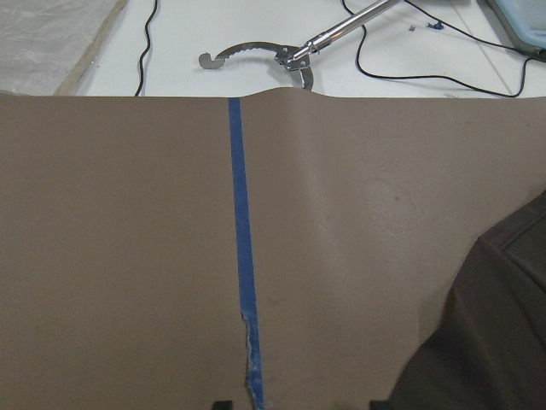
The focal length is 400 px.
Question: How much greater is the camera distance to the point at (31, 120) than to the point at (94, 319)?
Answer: 8.4 centimeters

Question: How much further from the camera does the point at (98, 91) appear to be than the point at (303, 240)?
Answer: 21.4 centimeters

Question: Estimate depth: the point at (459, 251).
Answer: 28.7 centimeters

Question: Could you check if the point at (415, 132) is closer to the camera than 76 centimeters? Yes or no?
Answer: yes

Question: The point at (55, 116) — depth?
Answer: 32.4 centimeters

